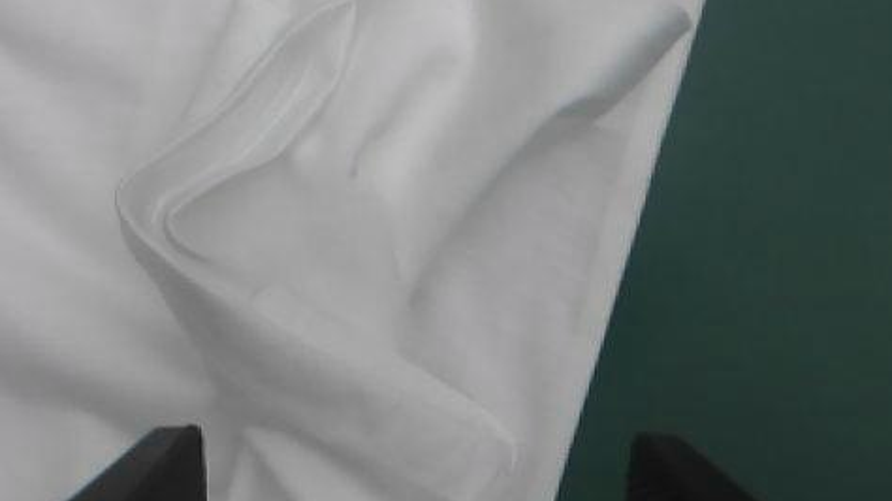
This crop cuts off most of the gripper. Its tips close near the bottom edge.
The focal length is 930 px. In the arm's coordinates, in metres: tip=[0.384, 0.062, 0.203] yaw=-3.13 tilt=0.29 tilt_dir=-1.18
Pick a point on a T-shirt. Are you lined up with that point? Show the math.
T-shirt: at (32, 91)
Where the gripper would land: (459, 331)
Gap right in the image ≈ -0.114 m
Gap up in the image ≈ 0.060 m
Image right, in the arm's axes = (cos(yaw), sin(yaw)) = (cos(-3.13), sin(-3.13)) = (-1.000, -0.012)
Image up, in the arm's axes = (-sin(yaw), cos(yaw)) = (0.012, -1.000)
Move = gap right × image right + gap up × image up = -0.114 × (-1.000, -0.012) + 0.060 × (0.012, -1.000) = (0.115, -0.059) m
New position = tip + move = (0.384, 0.062) + (0.115, -0.059) = (0.499, 0.003) m
Length of the move = √(0.115² + (-0.059)²) = 0.129 m
Lined up (within 0.02 m)? 0.129 ≥ 0.02, so no
